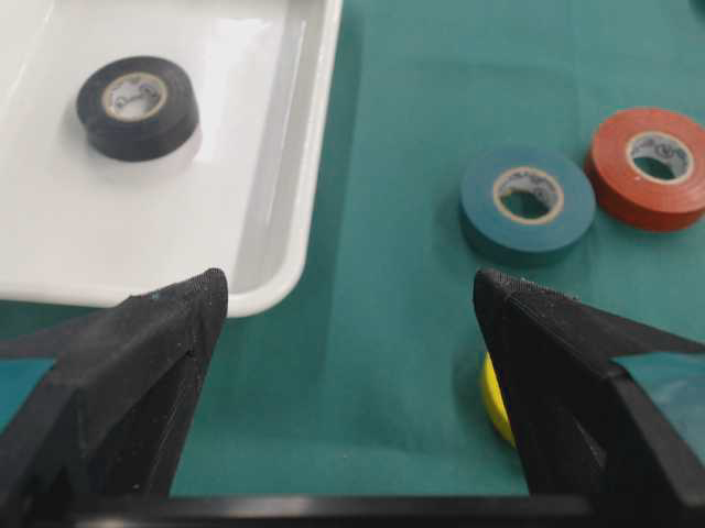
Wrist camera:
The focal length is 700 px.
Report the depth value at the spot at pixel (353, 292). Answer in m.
0.364 m.
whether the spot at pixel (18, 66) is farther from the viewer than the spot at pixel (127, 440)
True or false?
True.
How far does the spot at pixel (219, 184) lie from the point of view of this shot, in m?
0.400 m.
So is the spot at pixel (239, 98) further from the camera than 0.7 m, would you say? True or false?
False.
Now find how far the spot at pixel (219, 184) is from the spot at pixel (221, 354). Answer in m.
0.106 m.
